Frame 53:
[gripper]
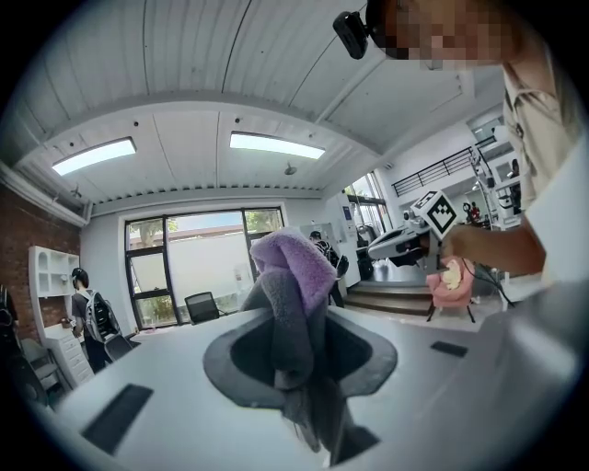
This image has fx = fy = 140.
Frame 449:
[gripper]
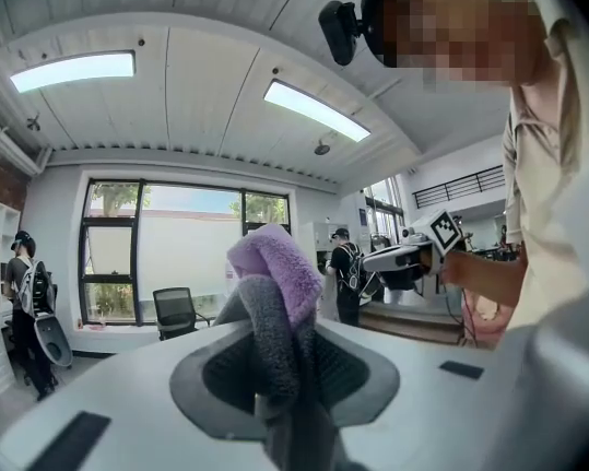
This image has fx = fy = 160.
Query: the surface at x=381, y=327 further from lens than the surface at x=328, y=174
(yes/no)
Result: no
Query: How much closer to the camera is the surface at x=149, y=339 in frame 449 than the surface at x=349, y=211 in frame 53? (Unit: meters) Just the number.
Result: 2.98
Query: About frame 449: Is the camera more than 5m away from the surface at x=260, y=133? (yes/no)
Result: no
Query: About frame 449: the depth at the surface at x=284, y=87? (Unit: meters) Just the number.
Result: 1.02
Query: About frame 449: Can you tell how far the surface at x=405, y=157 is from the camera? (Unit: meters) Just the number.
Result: 2.41
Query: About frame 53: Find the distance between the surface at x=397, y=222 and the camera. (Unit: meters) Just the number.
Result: 6.20
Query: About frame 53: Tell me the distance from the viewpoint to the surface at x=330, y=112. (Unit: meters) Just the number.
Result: 1.42
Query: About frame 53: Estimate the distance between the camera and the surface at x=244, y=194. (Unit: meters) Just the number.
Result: 2.80
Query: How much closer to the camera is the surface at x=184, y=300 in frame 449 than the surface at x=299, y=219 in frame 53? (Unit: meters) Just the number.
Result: 1.67
